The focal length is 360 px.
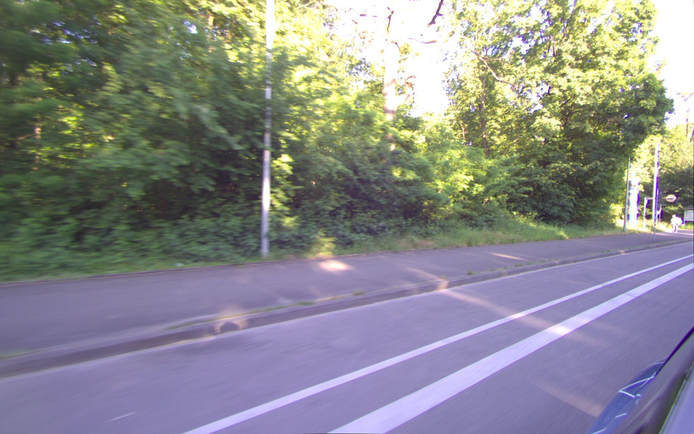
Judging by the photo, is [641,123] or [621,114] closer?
[641,123]

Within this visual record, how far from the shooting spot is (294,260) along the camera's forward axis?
30.4ft

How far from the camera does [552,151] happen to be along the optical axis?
25131mm

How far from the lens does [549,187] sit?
2337cm

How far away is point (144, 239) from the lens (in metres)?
8.26

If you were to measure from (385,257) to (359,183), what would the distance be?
3073 millimetres

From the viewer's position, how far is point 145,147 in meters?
8.23

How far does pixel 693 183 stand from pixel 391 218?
52.2 metres

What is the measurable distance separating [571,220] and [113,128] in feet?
99.6

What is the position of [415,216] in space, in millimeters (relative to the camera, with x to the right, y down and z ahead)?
(3083, 163, 15137)

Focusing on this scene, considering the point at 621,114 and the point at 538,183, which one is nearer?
the point at 621,114

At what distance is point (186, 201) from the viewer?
9.82 m

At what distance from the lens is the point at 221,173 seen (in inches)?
394

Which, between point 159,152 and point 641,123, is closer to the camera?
point 159,152

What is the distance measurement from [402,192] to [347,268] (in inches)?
201

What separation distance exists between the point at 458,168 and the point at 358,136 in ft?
25.1

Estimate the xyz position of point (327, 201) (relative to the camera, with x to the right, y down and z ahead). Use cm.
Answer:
(-47, -35, 1151)

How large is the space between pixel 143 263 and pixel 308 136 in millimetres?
5805

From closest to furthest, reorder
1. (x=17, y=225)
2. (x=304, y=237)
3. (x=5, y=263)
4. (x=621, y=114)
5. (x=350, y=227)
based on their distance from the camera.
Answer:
(x=5, y=263) → (x=17, y=225) → (x=304, y=237) → (x=350, y=227) → (x=621, y=114)

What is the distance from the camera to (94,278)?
656 cm

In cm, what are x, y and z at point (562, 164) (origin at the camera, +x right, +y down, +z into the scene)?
(1596, -341, 2597)

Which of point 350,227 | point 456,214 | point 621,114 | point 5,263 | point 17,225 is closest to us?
point 5,263

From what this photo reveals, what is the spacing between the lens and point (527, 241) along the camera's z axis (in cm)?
1692
